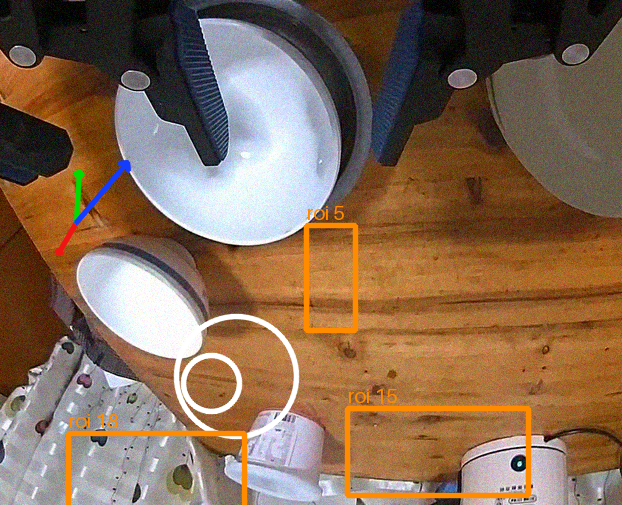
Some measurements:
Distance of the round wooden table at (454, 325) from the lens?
about 28.9 centimetres
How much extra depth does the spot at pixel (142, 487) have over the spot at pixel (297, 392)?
about 18.5 centimetres
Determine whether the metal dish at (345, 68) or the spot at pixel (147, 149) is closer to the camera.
the metal dish at (345, 68)
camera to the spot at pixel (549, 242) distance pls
about 22.2 centimetres
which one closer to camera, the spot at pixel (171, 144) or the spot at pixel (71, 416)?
the spot at pixel (171, 144)
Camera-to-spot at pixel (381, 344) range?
about 32.3 centimetres
